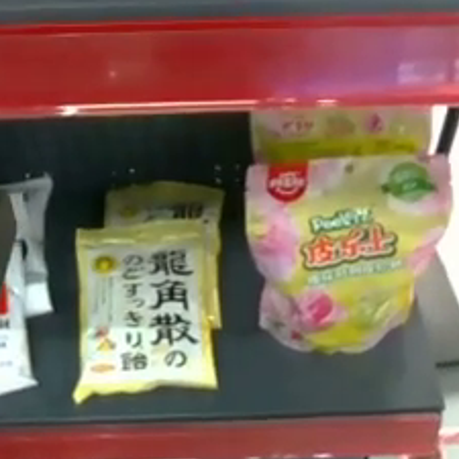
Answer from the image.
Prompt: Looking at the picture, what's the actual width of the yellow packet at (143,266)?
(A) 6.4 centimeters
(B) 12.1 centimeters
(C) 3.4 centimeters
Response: B

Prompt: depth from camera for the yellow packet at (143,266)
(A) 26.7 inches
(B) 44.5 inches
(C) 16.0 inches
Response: A

